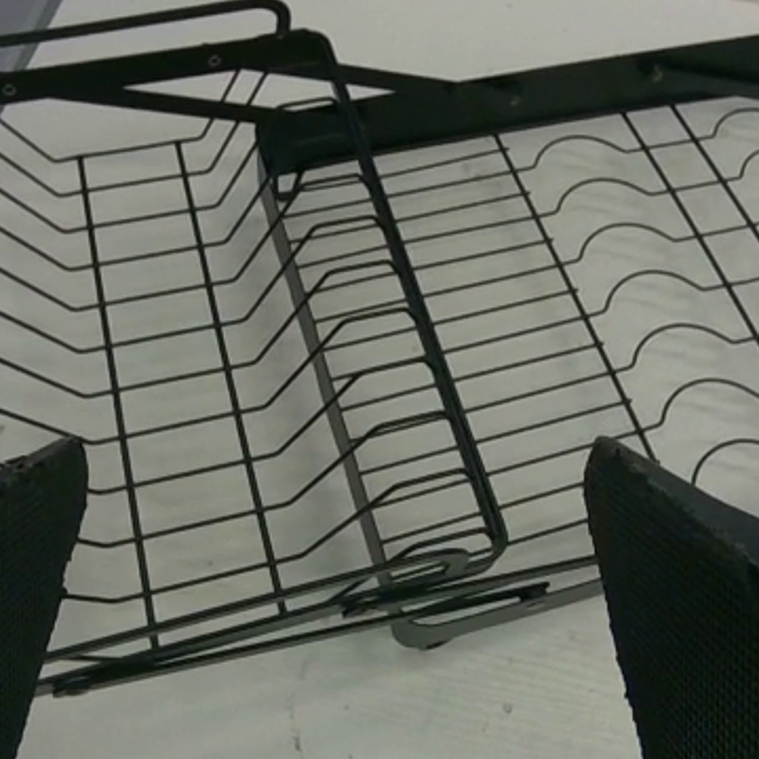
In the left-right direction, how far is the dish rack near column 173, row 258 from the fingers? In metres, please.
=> left 0.104
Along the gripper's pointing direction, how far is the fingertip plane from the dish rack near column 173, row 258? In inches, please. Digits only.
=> 11.0
